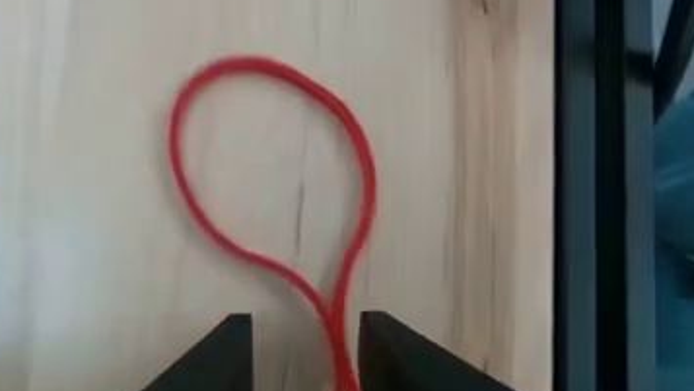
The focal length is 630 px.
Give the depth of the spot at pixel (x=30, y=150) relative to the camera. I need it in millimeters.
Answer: 112 millimeters
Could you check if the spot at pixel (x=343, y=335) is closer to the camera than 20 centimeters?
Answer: yes
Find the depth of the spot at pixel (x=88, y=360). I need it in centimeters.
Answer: 10.7 centimeters
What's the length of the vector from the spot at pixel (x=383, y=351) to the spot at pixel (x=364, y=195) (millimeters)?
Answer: 41 millimeters
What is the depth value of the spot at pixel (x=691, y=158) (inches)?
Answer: 5.4 inches
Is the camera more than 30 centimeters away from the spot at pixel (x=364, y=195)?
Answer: no
